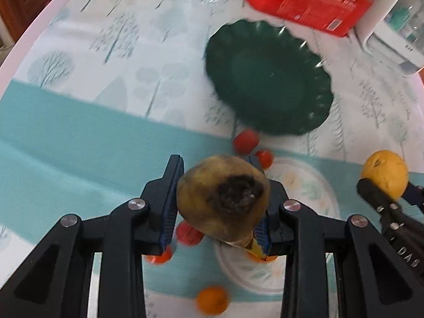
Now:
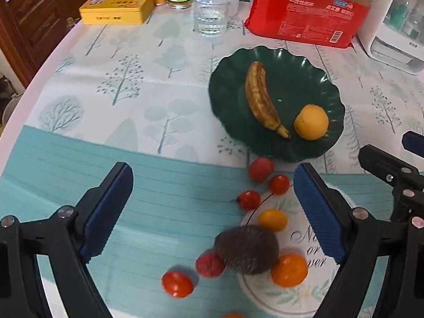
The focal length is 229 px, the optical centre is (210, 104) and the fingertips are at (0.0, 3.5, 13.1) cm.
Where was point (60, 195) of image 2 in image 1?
[45, 153]
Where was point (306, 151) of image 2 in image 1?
[292, 129]
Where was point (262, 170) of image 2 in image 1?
[246, 144]
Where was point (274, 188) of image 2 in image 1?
[258, 163]
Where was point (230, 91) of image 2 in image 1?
[226, 59]
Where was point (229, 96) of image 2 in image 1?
[224, 64]
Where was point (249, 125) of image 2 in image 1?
[240, 96]
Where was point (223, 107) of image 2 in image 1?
[217, 75]
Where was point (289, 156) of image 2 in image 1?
[275, 132]
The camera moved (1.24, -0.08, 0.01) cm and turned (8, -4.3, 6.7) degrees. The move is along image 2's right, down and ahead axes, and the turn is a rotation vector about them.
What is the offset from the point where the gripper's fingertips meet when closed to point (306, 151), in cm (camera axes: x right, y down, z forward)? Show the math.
Same point in image 1: (292, 129)
Lens distortion: too large to triangulate
Estimated depth ≈ 31.4 cm
Right of the camera ≈ 14.3 cm
Down from the camera ≈ 7.0 cm
From the fingertips = (right, down, depth) − fingertips = (14.3, 7.0, 31.4) − (0.0, 3.5, 13.1) = (14.3, 3.5, 18.3) cm
Would closing now pinch that exact spot? no
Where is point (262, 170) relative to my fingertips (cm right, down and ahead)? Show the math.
Same point in image 1: (246, 144)
Lens distortion: too large to triangulate
Estimated depth ≈ 28.1 cm
Right of the camera ≈ 6.7 cm
Down from the camera ≈ 8.5 cm
From the fingertips = (right, down, depth) − fingertips = (6.7, 8.5, 28.1) − (0.0, 3.5, 13.1) = (6.7, 5.0, 15.0) cm
Would closing now pinch that exact spot? no
